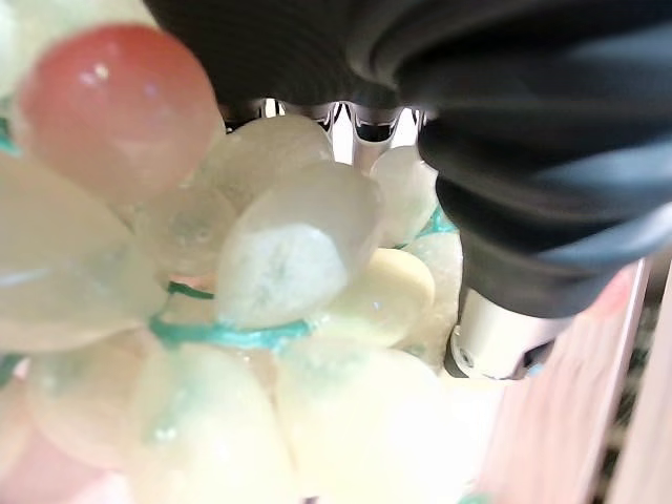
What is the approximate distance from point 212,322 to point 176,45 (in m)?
0.065

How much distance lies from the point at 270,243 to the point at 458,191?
4.3cm

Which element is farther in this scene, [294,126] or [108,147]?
[294,126]

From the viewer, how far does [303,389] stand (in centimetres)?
9.0

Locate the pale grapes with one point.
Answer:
(284, 252)

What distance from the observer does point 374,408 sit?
8.9 centimetres

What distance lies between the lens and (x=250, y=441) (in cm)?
7.9

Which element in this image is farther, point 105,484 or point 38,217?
point 105,484

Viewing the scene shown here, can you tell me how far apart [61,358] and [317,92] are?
9.4cm

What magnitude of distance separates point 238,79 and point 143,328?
0.070 meters

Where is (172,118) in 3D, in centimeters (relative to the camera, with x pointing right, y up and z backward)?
(-3.8, 3.4, -7.4)

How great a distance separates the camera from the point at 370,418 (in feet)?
0.290

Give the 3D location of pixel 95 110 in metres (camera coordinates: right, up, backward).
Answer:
(-0.050, 0.033, -0.066)

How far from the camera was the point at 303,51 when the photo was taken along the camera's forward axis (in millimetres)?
62

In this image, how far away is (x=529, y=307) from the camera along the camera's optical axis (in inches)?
2.50

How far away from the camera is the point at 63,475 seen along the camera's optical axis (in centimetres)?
11.2

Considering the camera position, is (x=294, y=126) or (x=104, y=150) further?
(x=294, y=126)

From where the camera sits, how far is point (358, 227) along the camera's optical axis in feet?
0.284
